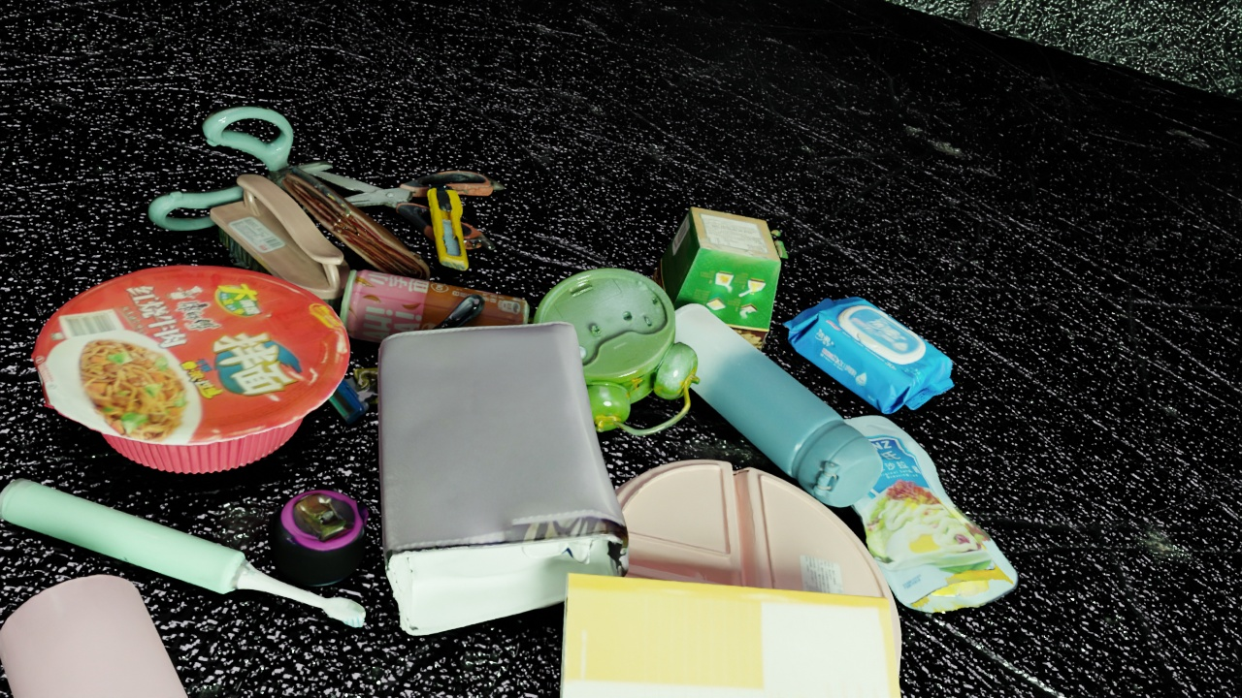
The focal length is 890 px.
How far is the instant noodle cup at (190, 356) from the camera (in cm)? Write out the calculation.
Edges: (31, 356), (349, 356)
Real size across the view ≈ 21.9 cm
Size in pixels = 349 - 31 = 318 px
Depth = focal length * real size / size in pixels = 890 * 21.9 / 318 = 61.3 cm
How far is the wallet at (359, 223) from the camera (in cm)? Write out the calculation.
Edges: (284, 168), (423, 279)
Real size across the view ≈ 15.7 cm
Size in pixels = sqrt((423 - 284)^2 + (279 - 168)^2) = 178 px
Depth = focal length * real size / size in pixels = 890 * 15.7 / 178 = 78.5 cm
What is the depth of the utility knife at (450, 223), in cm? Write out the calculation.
Edges: (443, 185), (457, 270)
Real size across the view ≈ 8.4 cm
Size in pixels = sqrt((457 - 443)^2 + (270 - 185)^2) = 86 px
Depth = focal length * real size / size in pixels = 890 * 8.4 / 86 = 86.9 cm
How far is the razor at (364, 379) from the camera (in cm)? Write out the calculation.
Edges: (337, 413), (475, 293)
Real size across the view ≈ 14.1 cm
Size in pixels = sqrt((475 - 337)^2 + (413 - 293)^2) = 183 px
Depth = focal length * real size / size in pixels = 890 * 14.1 / 183 = 68.6 cm
